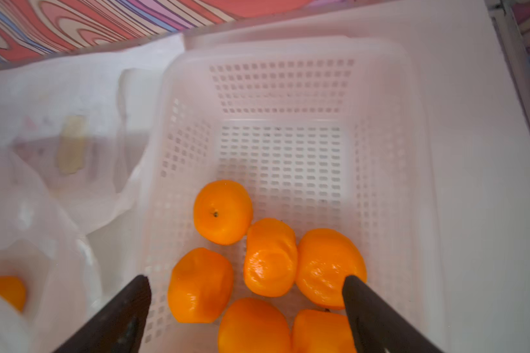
1. If an object sitting exactly at the photo's centre swapped places with the lone orange at 7,292, which way would that object move, right or left?
left
2. To push the oranges at 223,212 toward the lone orange at 7,292, should I put my hand on the left or right side of the oranges at 223,212, as seen from the camera?
right
